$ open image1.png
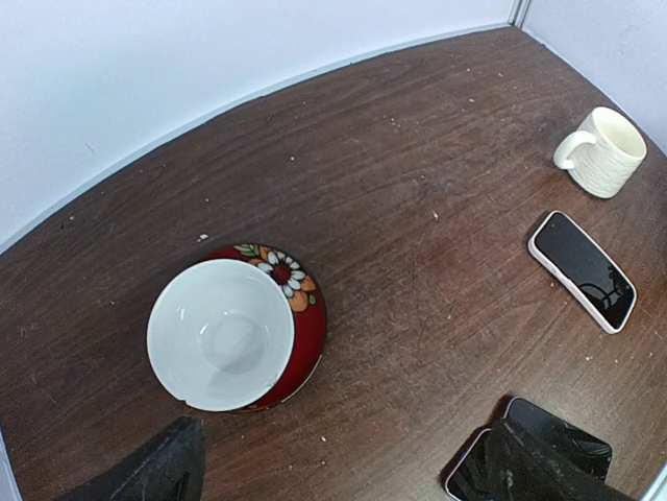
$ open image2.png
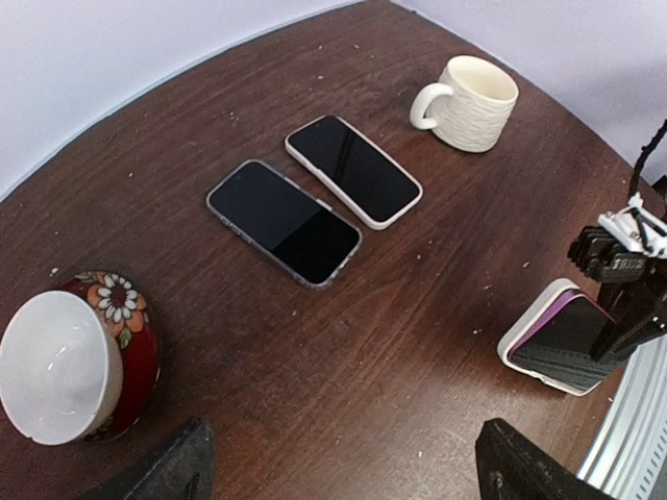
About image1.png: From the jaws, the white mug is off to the right as seen in the photo.
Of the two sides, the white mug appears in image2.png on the right.
